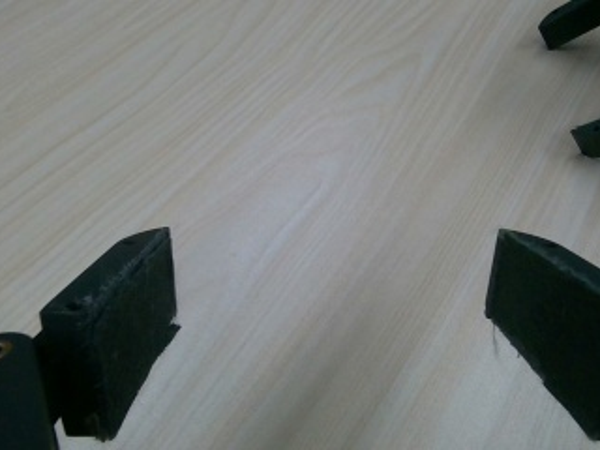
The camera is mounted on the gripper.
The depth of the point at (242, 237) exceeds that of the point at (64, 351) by 14.3 cm.
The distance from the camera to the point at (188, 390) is 17.1 cm.
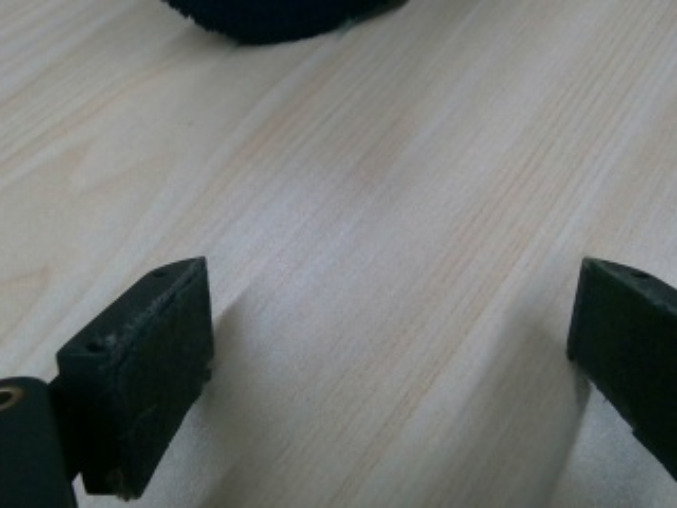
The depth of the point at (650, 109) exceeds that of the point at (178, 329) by 5.5 cm.
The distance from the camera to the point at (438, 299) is 10.9 cm.
